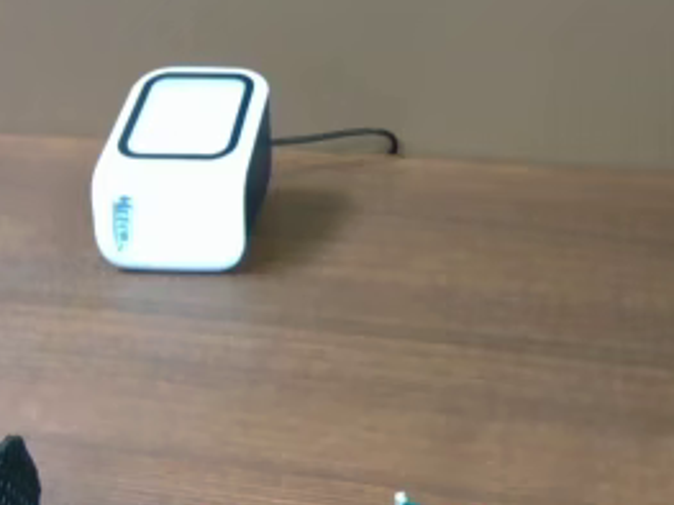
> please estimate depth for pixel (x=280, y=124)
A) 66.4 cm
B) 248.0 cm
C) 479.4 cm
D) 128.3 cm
A
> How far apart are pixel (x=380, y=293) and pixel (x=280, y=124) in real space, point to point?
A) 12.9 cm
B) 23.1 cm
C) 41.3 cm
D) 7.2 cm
B
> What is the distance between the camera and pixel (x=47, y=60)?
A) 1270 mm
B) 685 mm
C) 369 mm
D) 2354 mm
B
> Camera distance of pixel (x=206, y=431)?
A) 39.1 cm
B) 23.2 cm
A
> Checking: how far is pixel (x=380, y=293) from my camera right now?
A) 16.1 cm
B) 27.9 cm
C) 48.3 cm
C
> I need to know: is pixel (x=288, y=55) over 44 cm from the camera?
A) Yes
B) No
A
